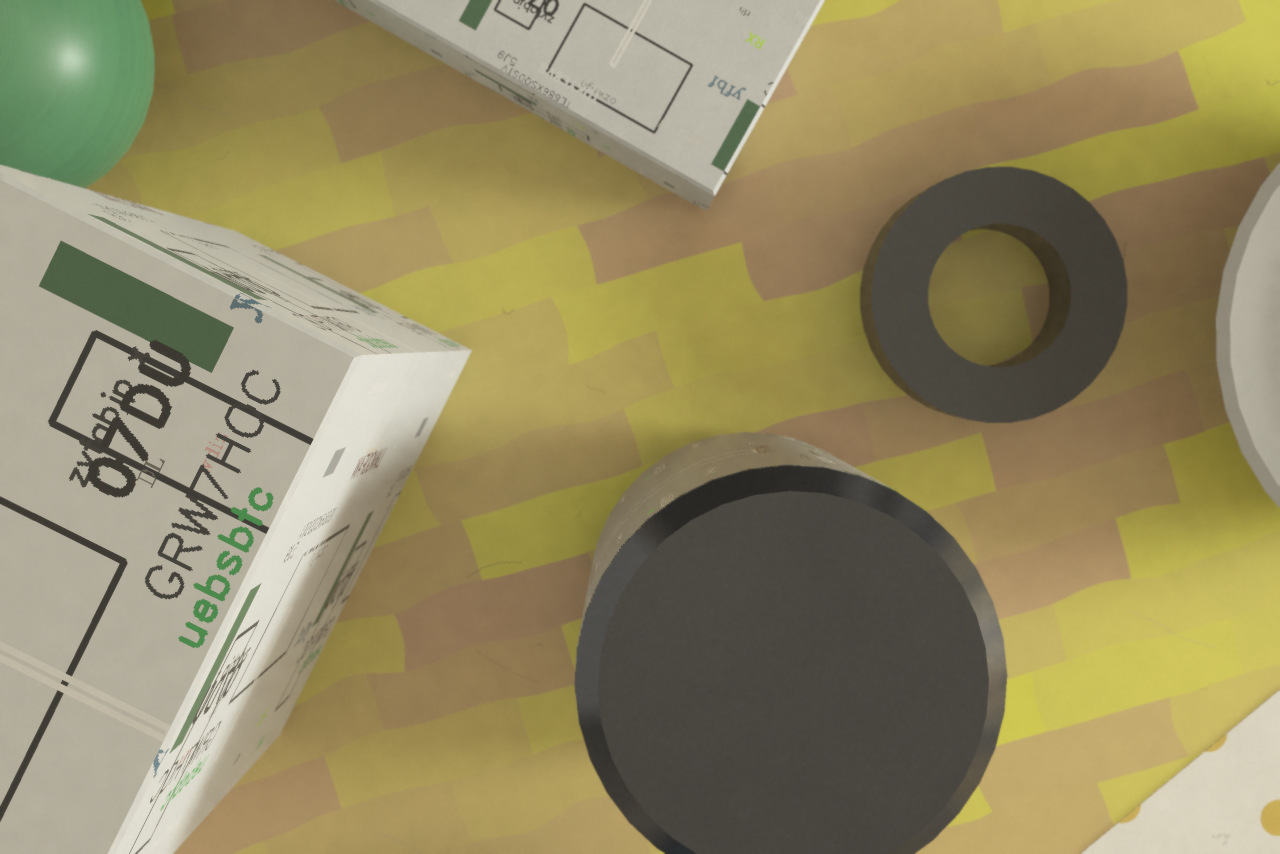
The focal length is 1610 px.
The image puts the can at (784, 657) at a depth of 27 cm.
From the look of it, the spot at pixel (926, 851) is 38 cm from the camera.
The spot at pixel (39, 665) is at a depth of 23 cm.
The spot at pixel (807, 474) and the can at (784, 657) are 3 cm apart.
From the viewpoint of this photo, the spot at pixel (534, 35) is 33 cm away.
Straight-line distance, the spot at pixel (1151, 28) to the spot at pixel (534, 35): 15 cm.
